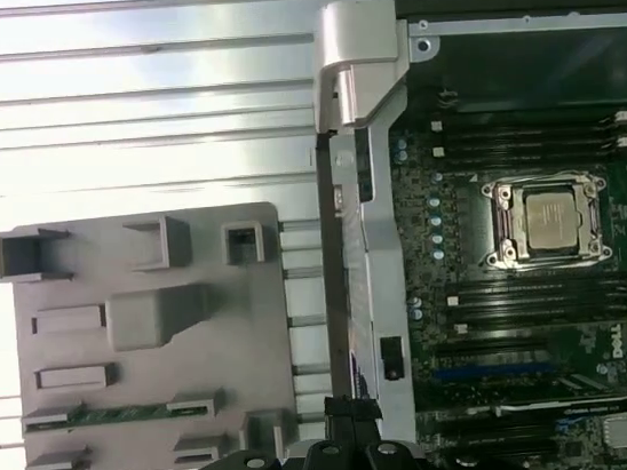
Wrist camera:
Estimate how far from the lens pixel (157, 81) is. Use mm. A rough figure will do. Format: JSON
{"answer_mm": 384}
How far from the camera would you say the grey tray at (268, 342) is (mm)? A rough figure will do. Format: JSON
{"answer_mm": 365}
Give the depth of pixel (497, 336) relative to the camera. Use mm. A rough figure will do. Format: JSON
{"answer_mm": 353}
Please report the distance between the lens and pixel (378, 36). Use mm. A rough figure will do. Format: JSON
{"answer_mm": 214}
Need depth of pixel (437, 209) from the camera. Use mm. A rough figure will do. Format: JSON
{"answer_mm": 359}
